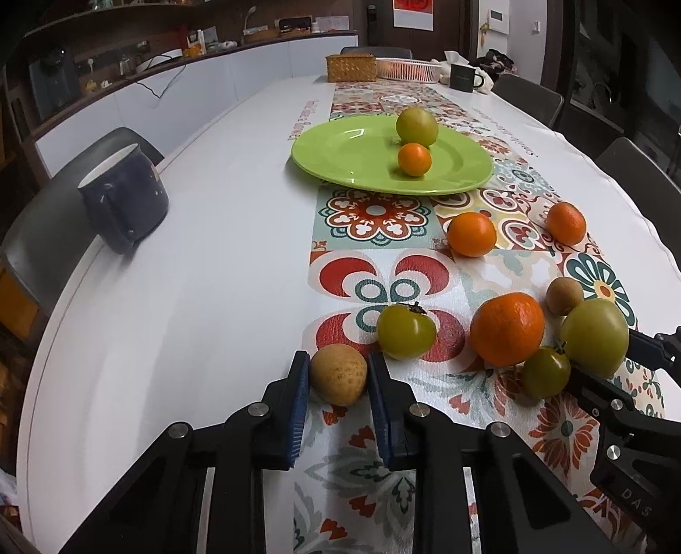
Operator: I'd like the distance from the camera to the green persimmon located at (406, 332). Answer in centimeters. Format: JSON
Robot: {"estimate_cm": 11.7}
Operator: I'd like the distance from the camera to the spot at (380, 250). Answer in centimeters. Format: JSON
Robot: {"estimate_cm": 18.2}
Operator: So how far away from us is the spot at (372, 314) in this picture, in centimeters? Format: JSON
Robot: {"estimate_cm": 15.0}
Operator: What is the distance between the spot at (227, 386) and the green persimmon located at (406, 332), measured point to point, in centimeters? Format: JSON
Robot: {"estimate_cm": 9.5}
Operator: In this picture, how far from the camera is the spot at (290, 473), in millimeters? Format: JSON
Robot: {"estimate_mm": 96}
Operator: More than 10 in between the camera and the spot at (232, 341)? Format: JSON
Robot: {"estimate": false}
